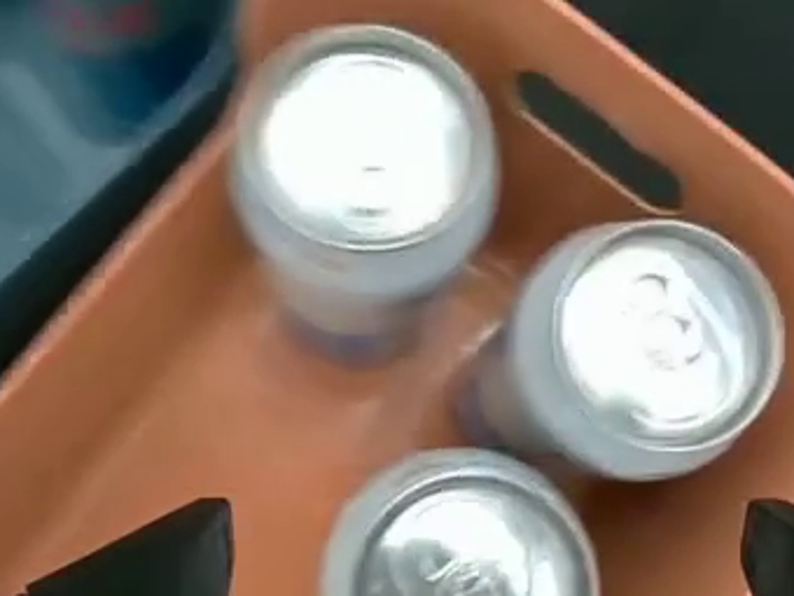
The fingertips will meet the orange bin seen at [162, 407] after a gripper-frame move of 10.4cm left, 4.4cm down and 16.7cm forward.
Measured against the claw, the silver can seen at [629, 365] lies right.
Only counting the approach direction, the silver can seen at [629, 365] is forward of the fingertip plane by 7.1cm.
